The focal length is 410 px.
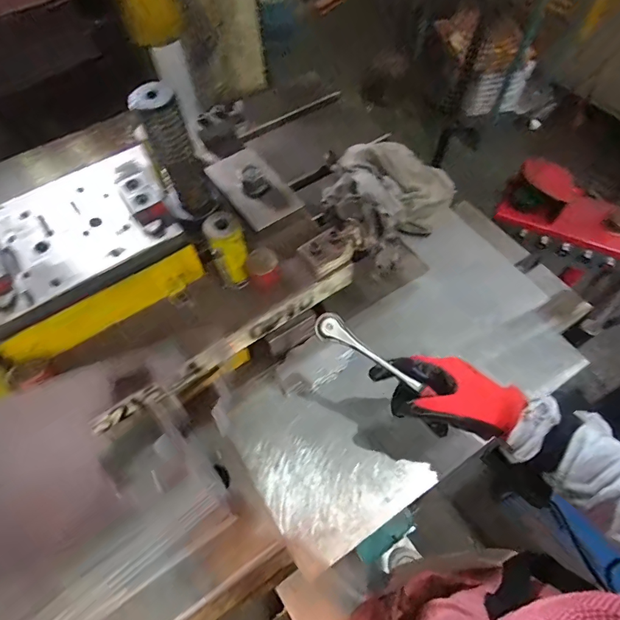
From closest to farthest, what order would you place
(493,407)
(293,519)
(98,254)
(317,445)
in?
(493,407), (98,254), (293,519), (317,445)

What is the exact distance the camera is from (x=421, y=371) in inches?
17.21

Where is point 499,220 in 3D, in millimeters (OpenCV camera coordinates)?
(521, -247, 1126)

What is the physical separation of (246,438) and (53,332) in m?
0.27

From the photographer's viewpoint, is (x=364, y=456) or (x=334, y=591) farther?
(x=334, y=591)

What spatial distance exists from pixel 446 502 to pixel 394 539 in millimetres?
288

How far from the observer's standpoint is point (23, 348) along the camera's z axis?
0.44 m

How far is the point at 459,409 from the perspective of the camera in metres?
0.41

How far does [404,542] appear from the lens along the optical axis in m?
1.23

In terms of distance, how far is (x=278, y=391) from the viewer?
1.939ft

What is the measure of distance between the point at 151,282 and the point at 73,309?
0.09 m

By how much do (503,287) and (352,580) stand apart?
0.92 m

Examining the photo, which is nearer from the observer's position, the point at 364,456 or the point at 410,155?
the point at 364,456

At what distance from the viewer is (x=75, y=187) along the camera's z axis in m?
0.52

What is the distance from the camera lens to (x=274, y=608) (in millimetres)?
1141

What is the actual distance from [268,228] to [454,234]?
350 mm

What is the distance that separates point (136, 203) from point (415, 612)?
22.58 inches

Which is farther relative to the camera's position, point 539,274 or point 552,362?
point 539,274

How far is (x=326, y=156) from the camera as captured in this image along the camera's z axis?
0.83 meters

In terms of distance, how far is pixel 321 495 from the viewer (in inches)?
21.06

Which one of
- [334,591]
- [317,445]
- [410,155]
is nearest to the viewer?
[317,445]

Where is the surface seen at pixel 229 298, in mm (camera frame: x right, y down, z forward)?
(-107, -15, 546)

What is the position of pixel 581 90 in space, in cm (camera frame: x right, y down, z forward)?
(146.6, -118.3, 220.2)
